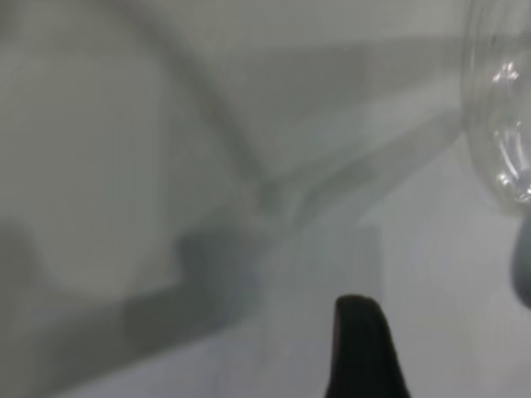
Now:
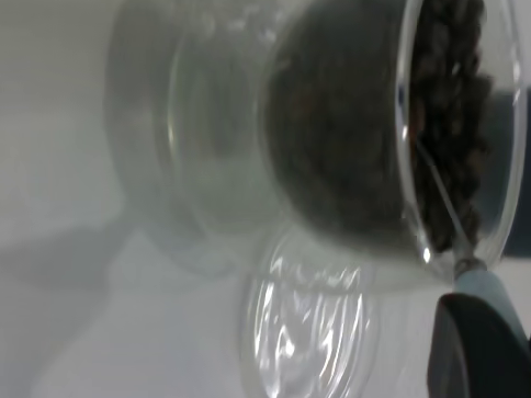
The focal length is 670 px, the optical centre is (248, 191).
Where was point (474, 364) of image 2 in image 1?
on the gripper
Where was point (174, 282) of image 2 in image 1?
out of view
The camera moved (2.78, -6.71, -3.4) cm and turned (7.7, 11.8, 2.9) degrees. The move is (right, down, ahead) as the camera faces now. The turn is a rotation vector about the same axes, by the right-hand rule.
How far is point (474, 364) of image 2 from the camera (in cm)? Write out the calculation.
In image 1: it moves with the camera, so can't triangulate
Depth by eye ~ 9.7 cm
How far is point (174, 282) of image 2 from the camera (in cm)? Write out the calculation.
In image 1: out of view, so can't triangulate
Depth by eye ~ 20.9 cm
